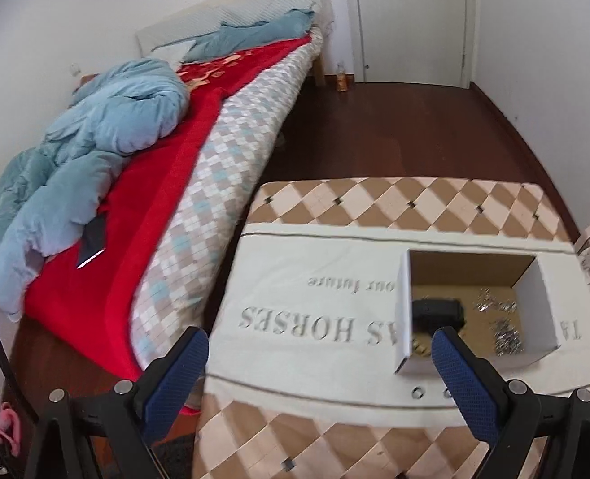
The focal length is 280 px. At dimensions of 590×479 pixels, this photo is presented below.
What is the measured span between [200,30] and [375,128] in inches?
60.88

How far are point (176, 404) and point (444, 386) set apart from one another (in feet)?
0.915

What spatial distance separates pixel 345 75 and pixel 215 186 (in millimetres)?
1771

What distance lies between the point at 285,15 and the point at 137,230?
1764 millimetres

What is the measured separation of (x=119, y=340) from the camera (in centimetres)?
32.4

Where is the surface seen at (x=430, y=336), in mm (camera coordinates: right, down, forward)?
(155, 112, 275)

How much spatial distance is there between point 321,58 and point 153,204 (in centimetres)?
186.7

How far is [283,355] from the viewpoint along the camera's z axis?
302 millimetres

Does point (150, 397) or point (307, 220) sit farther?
point (307, 220)

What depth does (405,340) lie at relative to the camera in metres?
0.219

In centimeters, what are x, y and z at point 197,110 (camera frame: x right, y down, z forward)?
(-28.2, -36.4, 68.4)

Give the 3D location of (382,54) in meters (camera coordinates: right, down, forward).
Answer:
(0.613, -1.392, 1.637)

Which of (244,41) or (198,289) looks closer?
(198,289)

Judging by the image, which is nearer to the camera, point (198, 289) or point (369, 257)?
point (369, 257)

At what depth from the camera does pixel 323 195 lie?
455mm

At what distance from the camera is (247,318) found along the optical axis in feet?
1.121

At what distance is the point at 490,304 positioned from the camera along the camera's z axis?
278mm

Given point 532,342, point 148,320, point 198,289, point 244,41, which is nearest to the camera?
point 532,342

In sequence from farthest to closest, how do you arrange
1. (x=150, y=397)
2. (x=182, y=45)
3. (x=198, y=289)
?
1. (x=182, y=45)
2. (x=198, y=289)
3. (x=150, y=397)

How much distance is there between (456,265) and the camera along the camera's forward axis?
10.92 inches

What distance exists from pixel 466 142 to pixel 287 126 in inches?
40.42

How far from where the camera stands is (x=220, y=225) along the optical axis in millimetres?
488

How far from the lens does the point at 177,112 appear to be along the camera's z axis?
59.3 cm
